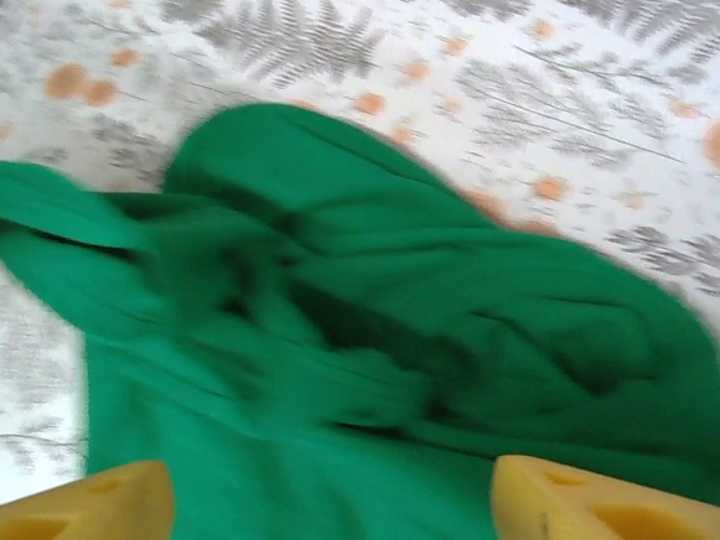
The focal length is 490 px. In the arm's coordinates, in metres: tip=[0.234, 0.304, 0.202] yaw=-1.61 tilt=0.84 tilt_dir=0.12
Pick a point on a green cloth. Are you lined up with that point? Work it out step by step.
Green cloth: at (316, 333)
Spot straight below the gripper: (382, 488)
Error right in the picture ~ -0.028 m
Error up in the picture ~ 0.072 m
Picture right, in the arm's axes = (cos(yaw), sin(yaw)) = (cos(-1.61), sin(-1.61)) = (-0.039, -0.999)
Picture up, in the arm's axes = (-sin(yaw), cos(yaw)) = (0.999, -0.039)
Move = error right * picture right + error up * picture up = -0.028 * (-0.039, -0.999) + 0.072 * (0.999, -0.039) = (0.073, 0.025) m
Target = tip + move = (0.234, 0.304) + (0.073, 0.025) = (0.307, 0.329) m
Length of the move = sqrt(0.073**2 + 0.025**2) = 0.077 m
Lined up (within 0.02 m)? 0.077 >= 0.02, so no
